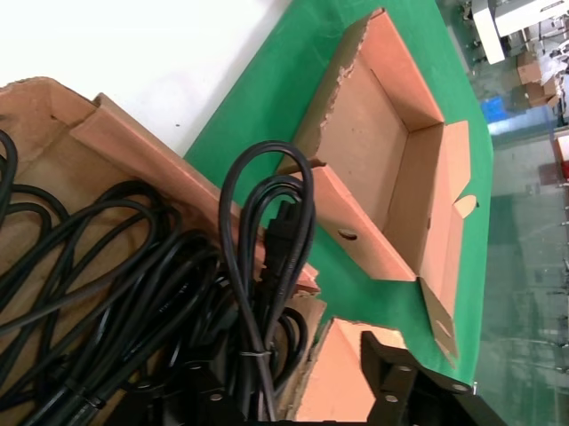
**Question:** Is the camera closer to the empty box seen at column 391, row 151 than to the box wall seen at column 134, row 143?
**Answer:** no

**Question:** Need the farther of the spot at column 137, row 285 and the spot at column 278, row 374 from the camera.
**Answer:** The spot at column 278, row 374 is deeper.

**Question:** farther from camera: the spot at column 135, row 75 or the spot at column 358, row 293?
**Answer:** The spot at column 358, row 293 is deeper.

**Question:** Can you tell how far the spot at column 380, row 195 is from the camera?
**Answer:** 17 inches.

**Question:** What distance is the spot at column 127, row 337 from the camera at?
**Answer:** Depth: 7 inches.

**Question:** distance from camera to the spot at column 338, row 118?
**Answer:** I'd estimate 15 inches.

**Question:** What distance separates the box wall seen at column 134, row 143 from the empty box seen at column 391, row 151?
**Answer:** That's roughly 15 inches.

